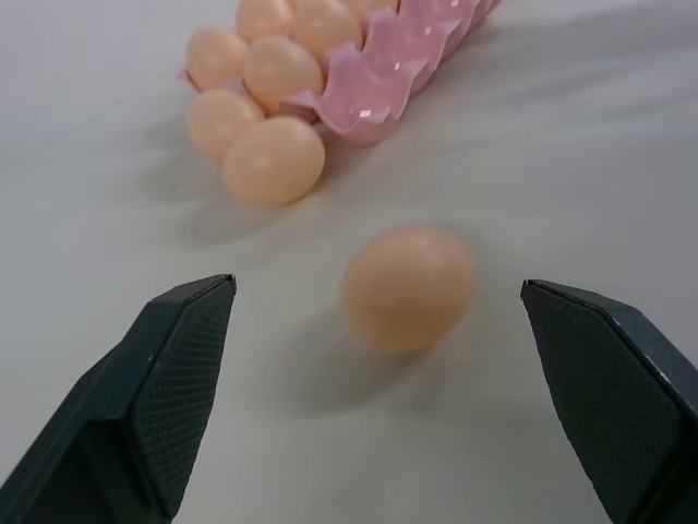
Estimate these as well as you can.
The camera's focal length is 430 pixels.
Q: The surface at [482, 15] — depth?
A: From where the picture was taken, the surface at [482, 15] is about 0.288 metres away.
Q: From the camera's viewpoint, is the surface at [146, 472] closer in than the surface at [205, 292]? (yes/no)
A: Yes.
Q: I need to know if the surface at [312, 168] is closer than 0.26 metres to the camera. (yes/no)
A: Yes.
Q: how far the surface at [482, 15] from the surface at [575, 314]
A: The actual distance between the surface at [482, 15] and the surface at [575, 314] is close to 0.277 metres.
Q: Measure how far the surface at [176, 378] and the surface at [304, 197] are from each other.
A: distance from the surface at [176, 378] to the surface at [304, 197] is roughly 0.158 metres
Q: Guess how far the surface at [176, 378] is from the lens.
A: The z-distance from the camera to the surface at [176, 378] is 0.069 metres.
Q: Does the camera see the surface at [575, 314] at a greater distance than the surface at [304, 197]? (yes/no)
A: No.
